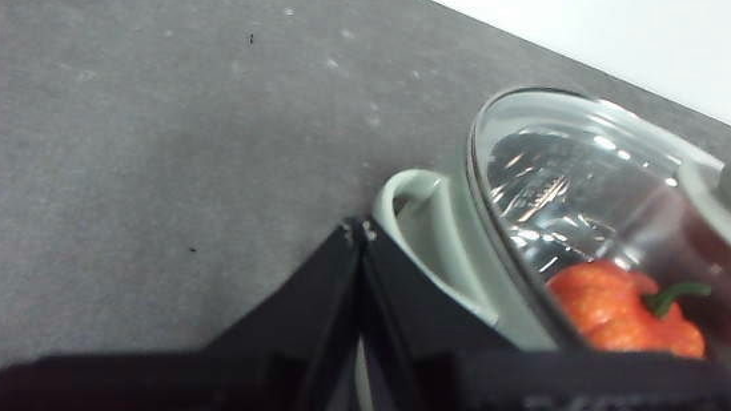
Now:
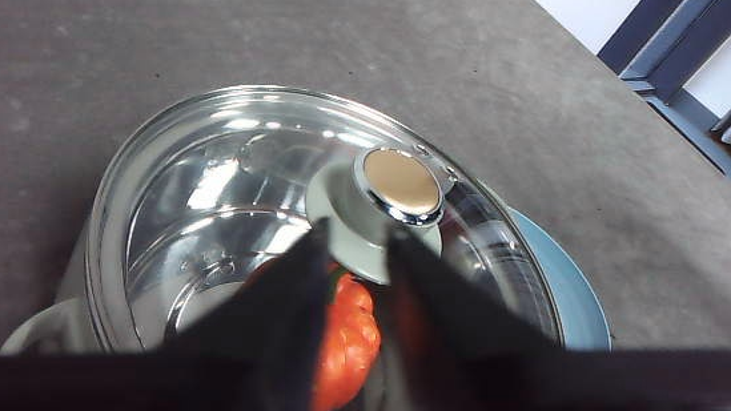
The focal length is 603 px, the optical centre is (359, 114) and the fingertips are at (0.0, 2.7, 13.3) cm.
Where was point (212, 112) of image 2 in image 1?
[579, 117]
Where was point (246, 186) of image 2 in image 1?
[569, 221]
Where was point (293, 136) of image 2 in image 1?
[635, 178]
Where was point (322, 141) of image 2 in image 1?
[660, 189]
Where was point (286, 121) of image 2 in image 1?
[636, 157]
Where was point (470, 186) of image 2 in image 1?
out of view
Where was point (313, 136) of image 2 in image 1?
[654, 181]
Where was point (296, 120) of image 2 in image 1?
[646, 160]
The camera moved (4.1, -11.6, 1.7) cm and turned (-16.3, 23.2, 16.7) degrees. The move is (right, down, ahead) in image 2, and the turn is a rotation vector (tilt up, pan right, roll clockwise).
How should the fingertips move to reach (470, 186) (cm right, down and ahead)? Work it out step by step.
Match in image 1: out of view, so can't triangulate
Depth by eye ≈ 37.5 cm
Right of the camera = (x - centre x) * depth / focal length = (470 - 359) * 37.5 / 603 = 6.9 cm
Down from the camera = (y - centre y) * depth / focal length = (186 - 114) * 37.5 / 603 = 4.5 cm
From the fingertips = (right, down, depth) - fingertips = (6.9, 4.5, 37.5) - (0.0, 2.7, 13.3) = (6.9, 1.8, 24.2) cm
Between the fingers? no
